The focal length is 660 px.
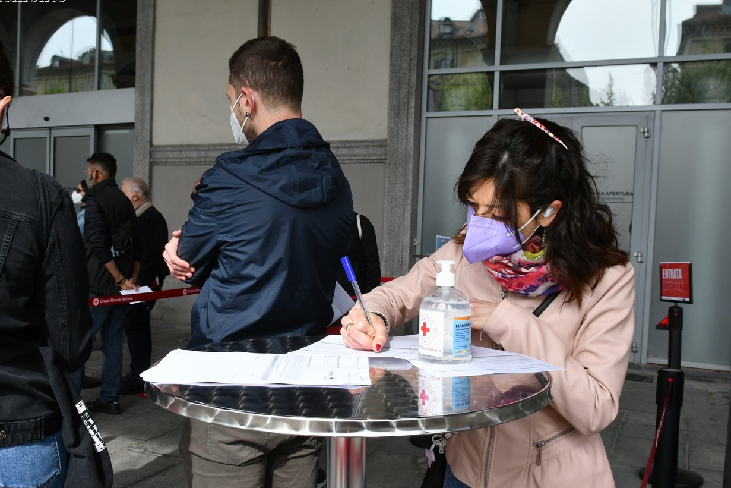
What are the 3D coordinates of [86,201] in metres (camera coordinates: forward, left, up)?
(5.04, 2.17, 0.33)

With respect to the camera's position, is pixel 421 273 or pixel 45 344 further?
pixel 421 273

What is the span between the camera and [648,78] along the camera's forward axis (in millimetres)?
7048

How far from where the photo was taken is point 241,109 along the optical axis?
2212 mm

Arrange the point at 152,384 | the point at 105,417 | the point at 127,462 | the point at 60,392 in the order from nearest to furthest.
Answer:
the point at 152,384 → the point at 60,392 → the point at 127,462 → the point at 105,417

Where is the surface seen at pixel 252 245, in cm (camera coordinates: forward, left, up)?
(195, 34, 0)

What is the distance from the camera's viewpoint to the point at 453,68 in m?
7.72

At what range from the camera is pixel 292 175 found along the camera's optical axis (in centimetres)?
200

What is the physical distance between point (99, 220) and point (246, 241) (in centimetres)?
350

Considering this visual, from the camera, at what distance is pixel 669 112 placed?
22.5 feet

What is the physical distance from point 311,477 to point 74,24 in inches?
423

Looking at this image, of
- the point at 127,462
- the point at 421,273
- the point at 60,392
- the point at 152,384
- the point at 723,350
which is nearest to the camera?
the point at 152,384

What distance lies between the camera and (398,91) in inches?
297

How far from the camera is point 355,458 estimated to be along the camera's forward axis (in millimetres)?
1390

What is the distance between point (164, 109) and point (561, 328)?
27.5 ft

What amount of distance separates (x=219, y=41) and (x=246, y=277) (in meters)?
7.39

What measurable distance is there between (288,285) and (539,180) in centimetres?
82

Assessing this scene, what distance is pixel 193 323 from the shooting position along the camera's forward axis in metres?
2.10

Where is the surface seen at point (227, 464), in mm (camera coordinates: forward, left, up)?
(1884, 401, -640)

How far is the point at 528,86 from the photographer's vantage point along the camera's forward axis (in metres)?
7.53

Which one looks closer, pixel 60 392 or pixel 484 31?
pixel 60 392

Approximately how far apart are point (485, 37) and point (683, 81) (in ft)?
7.02

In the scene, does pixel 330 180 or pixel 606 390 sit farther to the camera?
pixel 330 180
